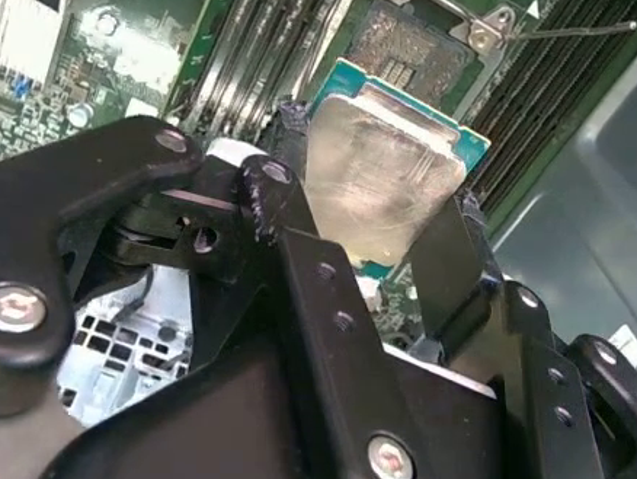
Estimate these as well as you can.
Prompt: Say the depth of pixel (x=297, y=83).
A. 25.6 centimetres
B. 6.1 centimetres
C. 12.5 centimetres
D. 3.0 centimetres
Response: A.

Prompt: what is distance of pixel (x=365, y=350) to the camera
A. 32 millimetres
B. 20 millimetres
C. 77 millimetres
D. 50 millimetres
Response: C.

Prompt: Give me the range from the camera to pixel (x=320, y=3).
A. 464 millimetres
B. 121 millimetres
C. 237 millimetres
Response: C.

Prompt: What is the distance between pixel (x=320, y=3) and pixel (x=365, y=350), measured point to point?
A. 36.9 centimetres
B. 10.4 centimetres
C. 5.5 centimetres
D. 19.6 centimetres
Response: D.

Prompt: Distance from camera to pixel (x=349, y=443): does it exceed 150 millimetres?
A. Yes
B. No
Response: B.

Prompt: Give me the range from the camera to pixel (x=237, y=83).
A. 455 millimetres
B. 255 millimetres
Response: B.

